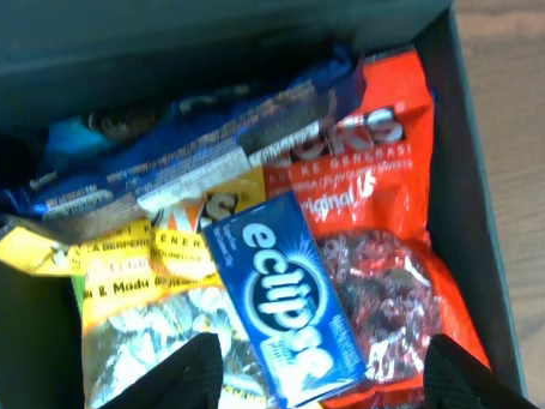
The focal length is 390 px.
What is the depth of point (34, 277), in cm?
16.7
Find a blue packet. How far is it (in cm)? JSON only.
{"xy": [201, 149], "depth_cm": 13.8}
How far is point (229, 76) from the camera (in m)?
0.17
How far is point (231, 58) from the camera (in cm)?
15.2
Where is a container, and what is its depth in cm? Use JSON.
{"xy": [42, 60], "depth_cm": 12.2}
